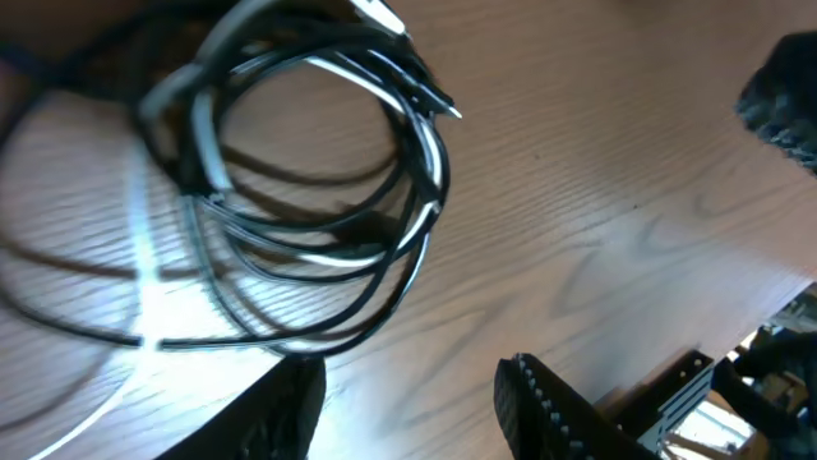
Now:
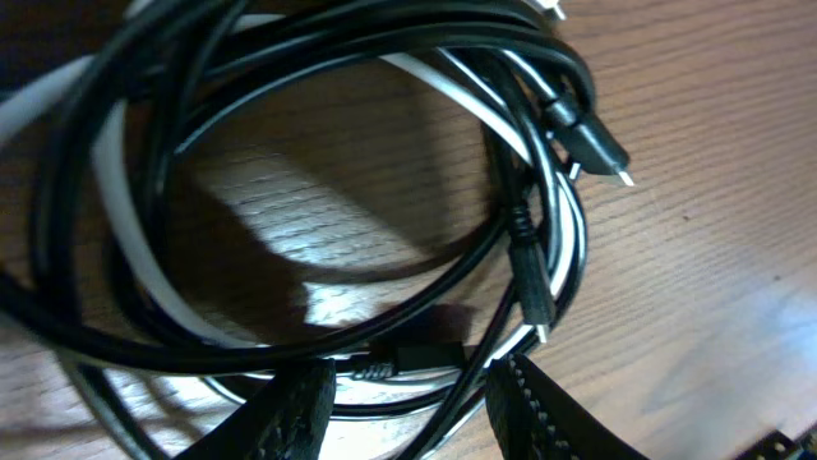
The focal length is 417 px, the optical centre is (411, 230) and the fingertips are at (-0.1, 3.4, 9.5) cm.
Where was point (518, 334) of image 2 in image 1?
[423, 213]
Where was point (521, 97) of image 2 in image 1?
[389, 76]
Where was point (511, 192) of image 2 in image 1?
[398, 131]
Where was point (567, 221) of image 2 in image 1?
[431, 141]
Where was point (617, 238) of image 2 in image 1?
[486, 172]
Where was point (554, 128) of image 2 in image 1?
[411, 91]
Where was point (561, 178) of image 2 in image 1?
[421, 118]
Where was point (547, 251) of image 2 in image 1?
[425, 160]
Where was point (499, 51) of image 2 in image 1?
[367, 51]
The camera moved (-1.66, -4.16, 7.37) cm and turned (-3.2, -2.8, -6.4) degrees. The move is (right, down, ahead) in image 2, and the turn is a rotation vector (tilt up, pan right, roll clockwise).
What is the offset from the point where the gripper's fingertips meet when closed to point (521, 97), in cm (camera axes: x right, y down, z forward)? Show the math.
In image 1: (389, 76)
Lens distortion: small
Corrected for the turn = (389, 76) rotated by (3.2, 2.8, 6.4) degrees = (428, 49)
Disparity in x = 428 - 521 = -93 px
Pixels from centre = 428 - 411 = 17 px
Depth = (focal length * move right - pixels from centre * move ahead) / disparity = (417 * (-1.66) - 17 * 7.37) / (-93) = (-692.22 - 125.29) / (-93) = -817.51 / (-93) = 8.8 cm
Right of the camera = (x - centre x) * depth / focal length = (521 - 411) * 8.8 / 417 = 2.3 cm
Down from the camera = (y - centre y) * depth / focal length = (97 - 230) * 8.8 / 417 = -2.8 cm
Offset = (right, down, depth) - fingertips = (2.3, -2.8, 8.8) - (-0.1, 3.4, 9.5) = (2.4, -6.2, -0.7) cm
Between the fingers? no
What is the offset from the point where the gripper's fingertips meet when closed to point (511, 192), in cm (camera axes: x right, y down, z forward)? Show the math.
In image 1: (398, 131)
Lens distortion: small
Corrected for the turn = (398, 131) rotated by (3.2, 2.8, 6.4) degrees = (431, 106)
Disparity in y = 106 - 192 = -86 px
Pixels from centre = 106 - 230 = -124 px
Depth = (focal length * move down - pixels from centre * move ahead) / disparity = (417 * (-4.16) - (-124) * 7.37) / (-86) = (-1734.72 - (-913.88)) / (-86) = -820.84 / (-86) = 9.5 cm
Right of the camera = (x - centre x) * depth / focal length = (511 - 411) * 9.5 / 417 = 2.3 cm
Down from the camera = (y - centre y) * depth / focal length = (192 - 230) * 9.5 / 417 = -0.9 cm
Offset = (right, down, depth) - fingertips = (2.3, -0.9, 9.5) - (-0.1, 3.4, 9.5) = (2.4, -4.3, 0.0) cm
Between the fingers? no
